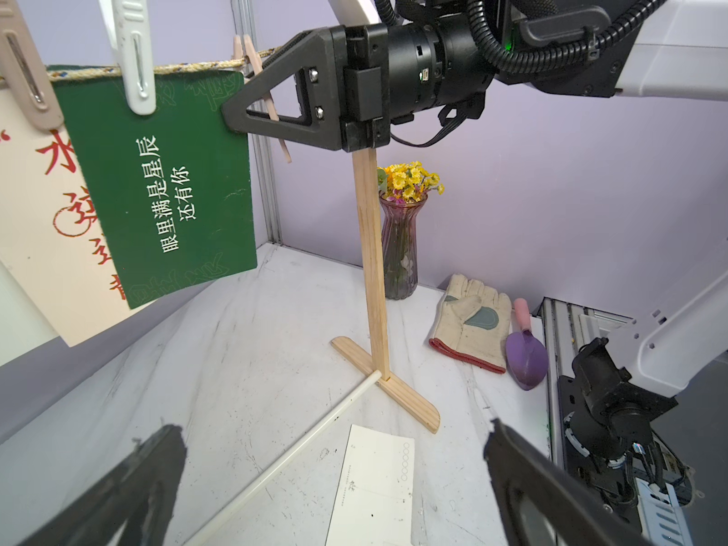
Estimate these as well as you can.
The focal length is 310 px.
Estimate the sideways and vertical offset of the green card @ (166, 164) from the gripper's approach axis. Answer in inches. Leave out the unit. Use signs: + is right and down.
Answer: -4.3, -2.2
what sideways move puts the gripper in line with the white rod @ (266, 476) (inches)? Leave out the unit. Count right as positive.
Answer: -3.8
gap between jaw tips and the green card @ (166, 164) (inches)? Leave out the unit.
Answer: 7.3
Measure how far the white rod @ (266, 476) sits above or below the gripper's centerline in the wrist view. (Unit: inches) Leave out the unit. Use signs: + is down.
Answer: 12.6
